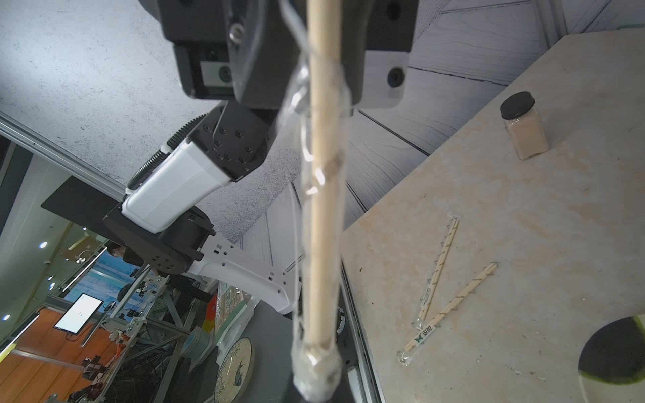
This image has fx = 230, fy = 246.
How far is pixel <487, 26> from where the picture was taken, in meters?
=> around 0.506 m
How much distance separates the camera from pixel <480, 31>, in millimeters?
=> around 509 mm
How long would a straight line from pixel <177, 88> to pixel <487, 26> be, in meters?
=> around 0.707 m
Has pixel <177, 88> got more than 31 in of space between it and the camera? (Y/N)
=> N
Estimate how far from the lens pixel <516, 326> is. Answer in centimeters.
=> around 29.9 cm
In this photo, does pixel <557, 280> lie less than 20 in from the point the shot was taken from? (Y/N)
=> Y
